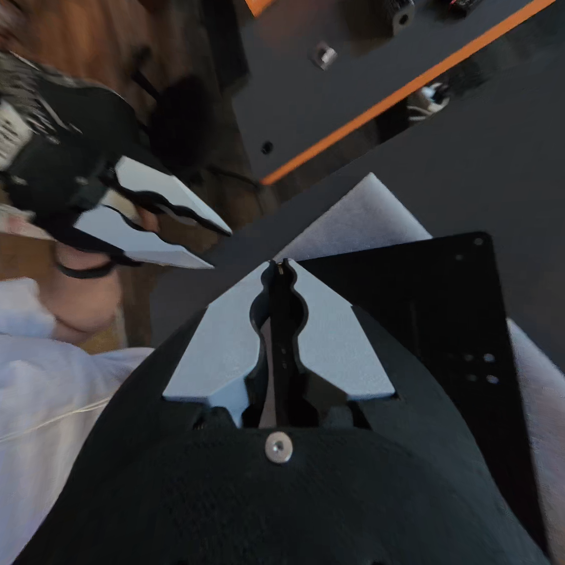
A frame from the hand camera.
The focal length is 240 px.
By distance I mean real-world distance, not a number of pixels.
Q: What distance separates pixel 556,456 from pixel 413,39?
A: Around 69.5 centimetres, point to point.
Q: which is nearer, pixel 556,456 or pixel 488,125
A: Pixel 556,456 is in front.
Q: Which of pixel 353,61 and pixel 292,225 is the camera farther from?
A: I'd go with pixel 353,61.
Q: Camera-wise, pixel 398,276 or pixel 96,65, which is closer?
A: Pixel 398,276.
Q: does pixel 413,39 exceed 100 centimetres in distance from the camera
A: nope
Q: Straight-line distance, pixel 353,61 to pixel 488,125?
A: 58.0 centimetres or so.
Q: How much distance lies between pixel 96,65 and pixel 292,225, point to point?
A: They're about 414.3 centimetres apart.
